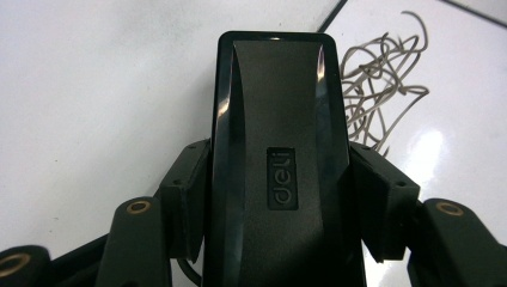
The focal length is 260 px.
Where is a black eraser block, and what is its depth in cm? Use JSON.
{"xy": [279, 162], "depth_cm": 8.0}
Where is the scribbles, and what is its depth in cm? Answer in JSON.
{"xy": [379, 90], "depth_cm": 13.6}
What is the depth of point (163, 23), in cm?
15.6
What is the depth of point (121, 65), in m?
0.146
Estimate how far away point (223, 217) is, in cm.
7.4
